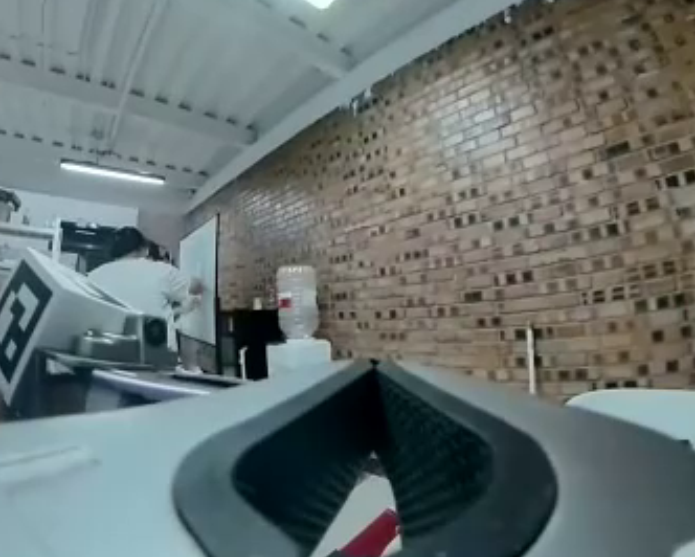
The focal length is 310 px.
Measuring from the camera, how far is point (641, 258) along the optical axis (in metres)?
0.887

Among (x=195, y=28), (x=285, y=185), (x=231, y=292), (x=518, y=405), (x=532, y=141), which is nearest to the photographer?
(x=518, y=405)

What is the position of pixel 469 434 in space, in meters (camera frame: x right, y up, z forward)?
(0.029, -0.039, 0.073)

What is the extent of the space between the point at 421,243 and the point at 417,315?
375 millimetres

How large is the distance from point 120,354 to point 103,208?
514.8 centimetres

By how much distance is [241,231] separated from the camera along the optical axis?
3.210 metres

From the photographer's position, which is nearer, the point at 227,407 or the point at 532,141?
the point at 227,407

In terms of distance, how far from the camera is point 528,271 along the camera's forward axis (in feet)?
3.992

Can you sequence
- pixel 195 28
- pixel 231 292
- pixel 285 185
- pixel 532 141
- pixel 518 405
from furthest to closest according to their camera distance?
pixel 231 292 > pixel 285 185 > pixel 195 28 > pixel 532 141 > pixel 518 405

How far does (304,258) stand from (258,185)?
1110 millimetres

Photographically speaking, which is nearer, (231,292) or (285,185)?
(285,185)

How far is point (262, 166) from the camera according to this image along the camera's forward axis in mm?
2911

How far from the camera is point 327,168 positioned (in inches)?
85.57

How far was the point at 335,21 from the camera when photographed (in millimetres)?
1702

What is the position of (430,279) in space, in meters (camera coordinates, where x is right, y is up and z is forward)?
(0.419, -0.013, 1.582)

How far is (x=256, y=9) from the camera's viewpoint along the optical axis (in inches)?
58.92

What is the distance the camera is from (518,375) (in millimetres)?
1272

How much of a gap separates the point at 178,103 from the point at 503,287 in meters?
3.122

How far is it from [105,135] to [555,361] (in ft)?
14.478

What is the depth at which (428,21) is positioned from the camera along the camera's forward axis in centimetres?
147.1

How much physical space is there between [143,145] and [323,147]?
8.268 feet

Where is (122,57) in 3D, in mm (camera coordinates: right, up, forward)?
(-1828, 1598, 1810)

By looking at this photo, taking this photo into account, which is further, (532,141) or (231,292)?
(231,292)
